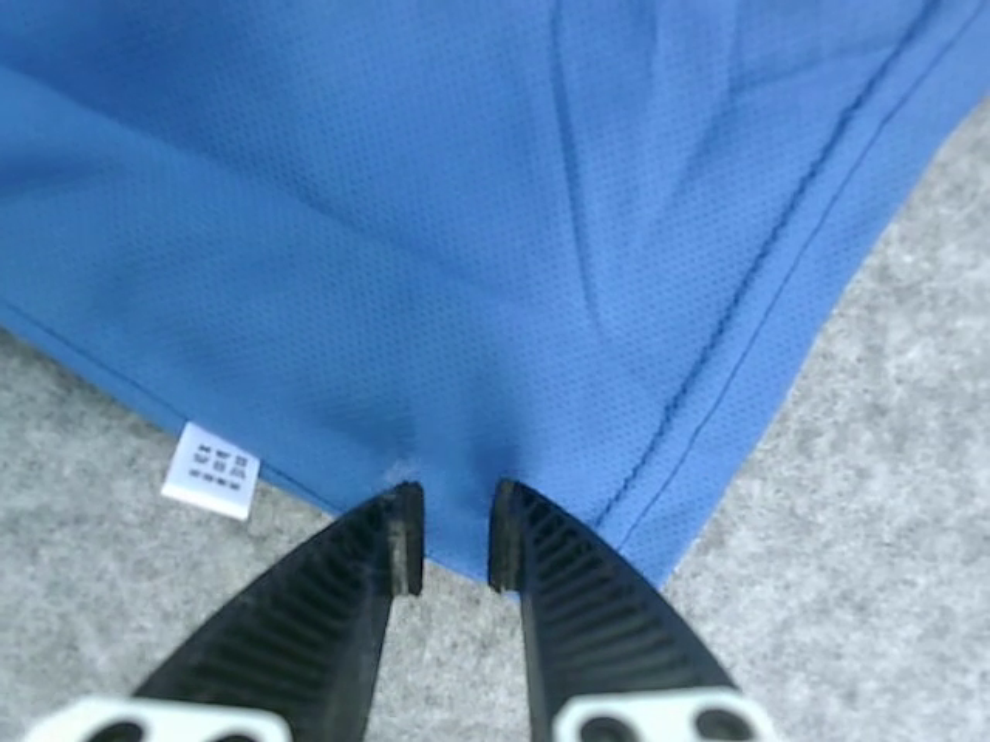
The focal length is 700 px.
Input: For my lab report, what is the width of the white label at (211,469)?
Output: 0.7 inches
Input: Estimate how far from the lens the flat blue cloth at (466,232) is.
Output: 5.6 inches
Input: The white label at (211,469) from the flat blue cloth at (466,232), distance?
Output: 2.8 inches
